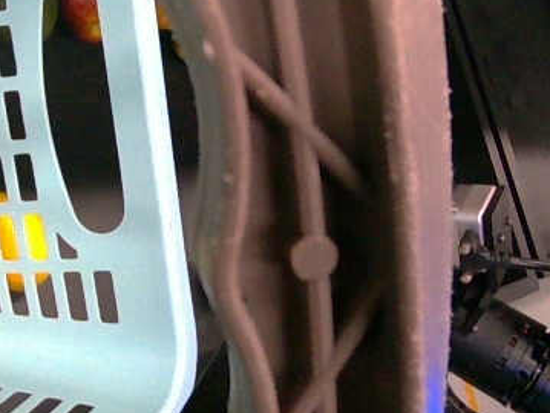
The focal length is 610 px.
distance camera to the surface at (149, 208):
9.3 inches.
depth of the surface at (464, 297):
14.8 inches.
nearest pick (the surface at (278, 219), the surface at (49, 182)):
The surface at (278, 219).
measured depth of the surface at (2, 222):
10.9 inches.
